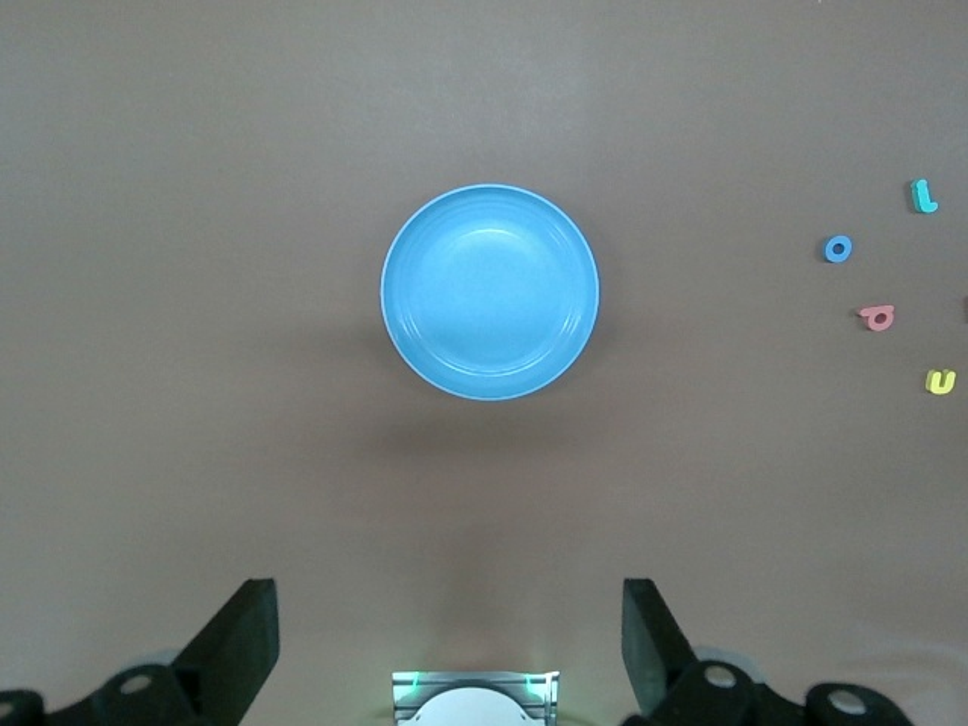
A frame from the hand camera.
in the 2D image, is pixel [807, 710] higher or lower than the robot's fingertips lower
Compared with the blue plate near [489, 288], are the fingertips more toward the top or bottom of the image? bottom
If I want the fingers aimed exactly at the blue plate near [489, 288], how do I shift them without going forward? right 10mm, up 104mm
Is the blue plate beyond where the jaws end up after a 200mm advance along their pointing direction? yes
